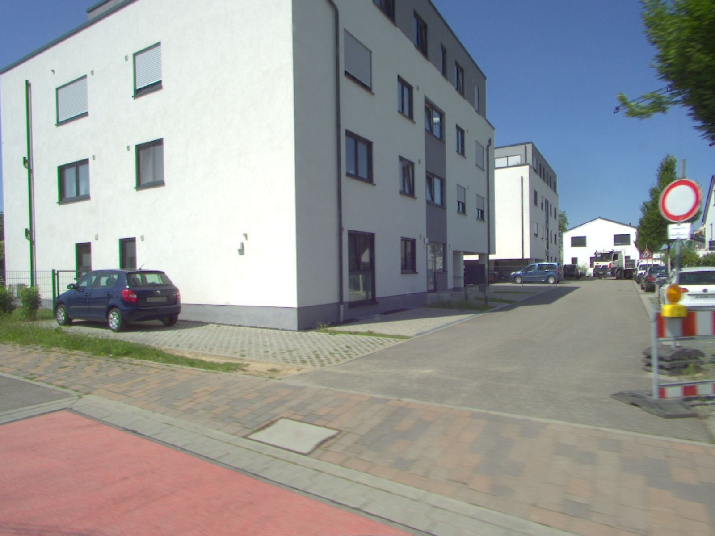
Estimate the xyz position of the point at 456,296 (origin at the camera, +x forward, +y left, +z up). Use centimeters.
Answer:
(1817, -415, -114)

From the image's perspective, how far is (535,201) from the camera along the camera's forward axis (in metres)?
40.5

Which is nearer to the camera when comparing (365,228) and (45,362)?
(45,362)

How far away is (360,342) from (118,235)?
10375mm

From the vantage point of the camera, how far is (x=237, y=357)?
7572 mm

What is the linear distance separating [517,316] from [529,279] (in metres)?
25.0

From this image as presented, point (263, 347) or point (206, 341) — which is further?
point (206, 341)

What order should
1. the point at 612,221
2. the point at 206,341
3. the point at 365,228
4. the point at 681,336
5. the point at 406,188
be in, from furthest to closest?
the point at 612,221, the point at 406,188, the point at 365,228, the point at 206,341, the point at 681,336

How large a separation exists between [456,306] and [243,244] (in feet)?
26.1

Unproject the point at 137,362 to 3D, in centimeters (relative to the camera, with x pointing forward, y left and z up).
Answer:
(729, 365, -150)

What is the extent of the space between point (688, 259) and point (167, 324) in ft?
89.5

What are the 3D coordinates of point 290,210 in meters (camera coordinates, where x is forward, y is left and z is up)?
(11.00, 1.66, 1.39)

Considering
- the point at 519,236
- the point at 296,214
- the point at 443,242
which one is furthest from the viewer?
the point at 519,236

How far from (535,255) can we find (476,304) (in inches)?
1040

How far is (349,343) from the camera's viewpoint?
8.90m

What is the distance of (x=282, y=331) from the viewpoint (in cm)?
1072

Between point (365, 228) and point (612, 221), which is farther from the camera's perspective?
point (612, 221)

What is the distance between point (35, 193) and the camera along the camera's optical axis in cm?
1794

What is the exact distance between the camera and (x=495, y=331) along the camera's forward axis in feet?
35.0

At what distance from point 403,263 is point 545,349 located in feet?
27.7

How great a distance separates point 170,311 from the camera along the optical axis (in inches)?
440

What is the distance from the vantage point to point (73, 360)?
25.0 feet

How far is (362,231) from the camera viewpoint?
13.6 m
